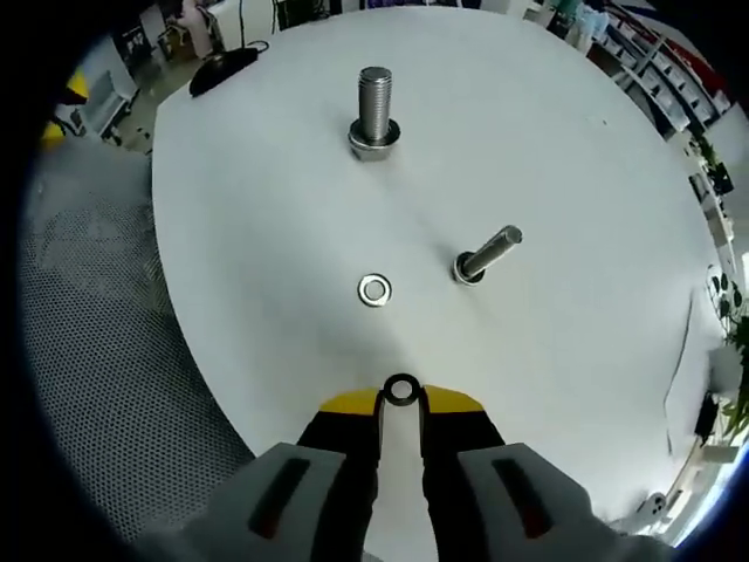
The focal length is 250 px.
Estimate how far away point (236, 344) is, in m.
0.13
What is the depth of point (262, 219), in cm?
14.9
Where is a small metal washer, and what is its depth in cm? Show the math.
Pixel: (372, 278)
Opposite edges: (358, 290), (391, 290)
Span in pixels = 391 - 358 = 33 px
Actual span ≈ 1.9 cm
Depth = focal length * actual span / span in pixels = 250 * 1.9 / 33 = 14.4 cm
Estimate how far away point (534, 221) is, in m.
0.16
